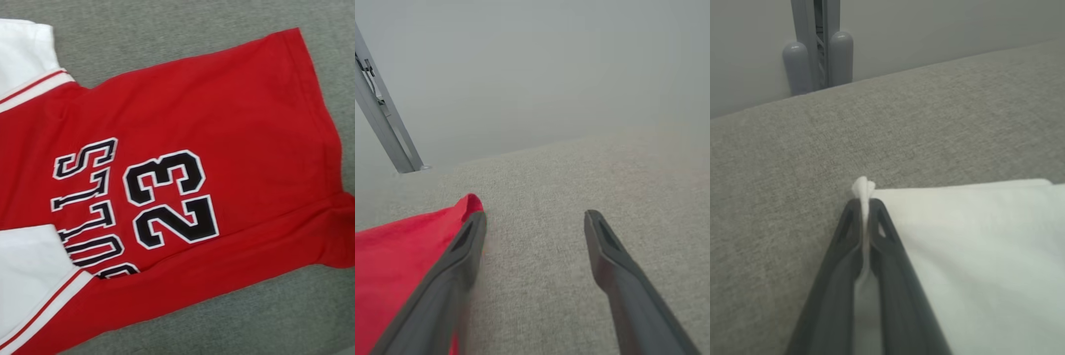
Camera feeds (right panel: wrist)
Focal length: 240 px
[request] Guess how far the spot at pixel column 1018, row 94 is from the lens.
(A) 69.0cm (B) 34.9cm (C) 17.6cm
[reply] (C) 17.6cm
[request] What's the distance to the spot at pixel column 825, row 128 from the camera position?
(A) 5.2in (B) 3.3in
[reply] (A) 5.2in
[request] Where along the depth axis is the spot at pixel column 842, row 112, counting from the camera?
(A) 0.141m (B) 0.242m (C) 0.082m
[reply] (A) 0.141m
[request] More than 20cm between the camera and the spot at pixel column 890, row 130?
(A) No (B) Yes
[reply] (A) No
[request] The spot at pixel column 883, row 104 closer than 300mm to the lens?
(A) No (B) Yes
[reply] (B) Yes
